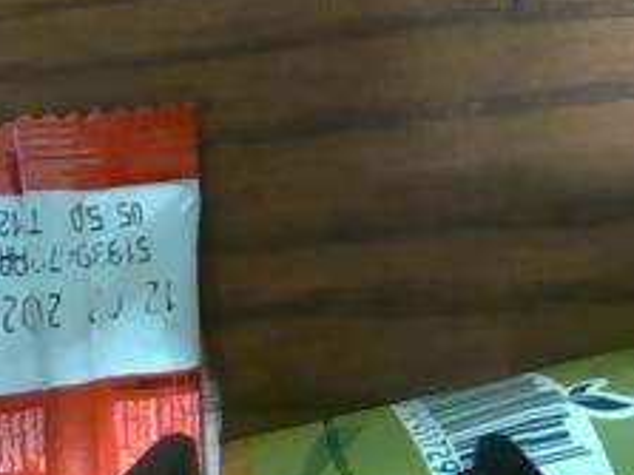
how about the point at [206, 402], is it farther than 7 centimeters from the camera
yep
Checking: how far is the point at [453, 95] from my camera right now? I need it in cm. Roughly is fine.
13 centimeters
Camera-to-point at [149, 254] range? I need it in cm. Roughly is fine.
12 centimeters
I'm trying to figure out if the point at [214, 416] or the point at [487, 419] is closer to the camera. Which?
the point at [487, 419]
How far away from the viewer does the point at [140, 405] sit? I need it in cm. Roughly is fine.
12 centimeters
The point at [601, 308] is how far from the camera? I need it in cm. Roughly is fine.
13 centimeters
